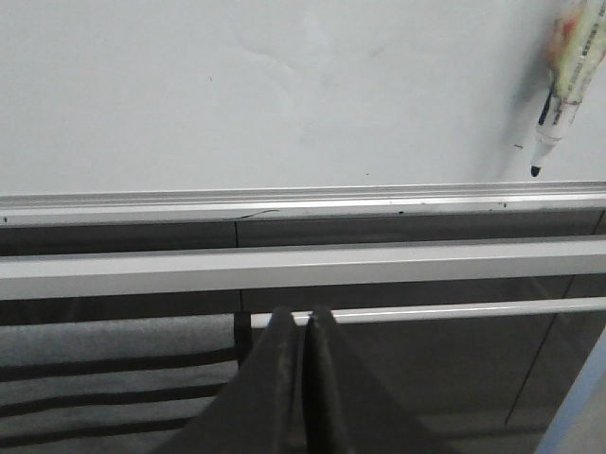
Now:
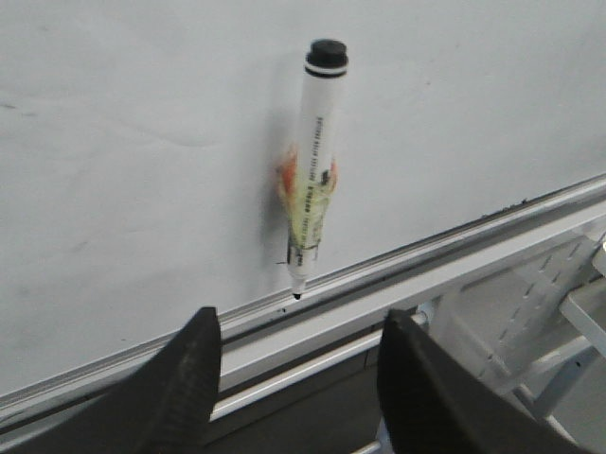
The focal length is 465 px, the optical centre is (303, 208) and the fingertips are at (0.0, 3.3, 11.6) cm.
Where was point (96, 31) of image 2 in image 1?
out of view
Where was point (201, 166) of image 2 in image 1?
out of view
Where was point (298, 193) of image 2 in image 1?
[580, 33]
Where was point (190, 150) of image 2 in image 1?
out of view
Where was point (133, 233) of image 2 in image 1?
[419, 51]
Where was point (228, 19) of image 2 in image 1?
out of view
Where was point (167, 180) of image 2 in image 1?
out of view
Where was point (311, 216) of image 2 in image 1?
[586, 61]
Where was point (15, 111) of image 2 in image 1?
out of view
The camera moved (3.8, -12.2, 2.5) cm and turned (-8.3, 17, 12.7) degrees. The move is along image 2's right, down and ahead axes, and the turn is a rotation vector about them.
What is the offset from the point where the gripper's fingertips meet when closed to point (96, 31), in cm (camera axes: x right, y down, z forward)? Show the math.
Same point in image 1: out of view, so can't triangulate
Depth by eye ≈ 14.2 cm
Right of the camera = (x - centre x) × depth / focal length = (96 - 303) × 14.2 / 465 = -6.3 cm
Down from the camera = (y - centre y) × depth / focal length = (31 - 208) × 14.2 / 465 = -5.4 cm
From the fingertips = (right, down, depth) - fingertips = (-6.3, -5.4, 14.2) - (0.0, 3.3, 11.6) = (-6.3, -8.7, 2.6) cm
Is that point where the fingertips would close? no
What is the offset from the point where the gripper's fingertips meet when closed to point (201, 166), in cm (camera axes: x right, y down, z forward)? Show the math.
Same point in image 1: out of view, so can't triangulate
Depth by eye ≈ 18.9 cm
Right of the camera = (x - centre x) × depth / focal length = (201 - 303) × 18.9 / 465 = -4.1 cm
Down from the camera = (y - centre y) × depth / focal length = (166 - 208) × 18.9 / 465 = -1.7 cm
From the fingertips = (right, down, depth) - fingertips = (-4.1, -1.7, 18.9) - (0.0, 3.3, 11.6) = (-4.1, -5.0, 7.3) cm
Is that point where the fingertips would close? no
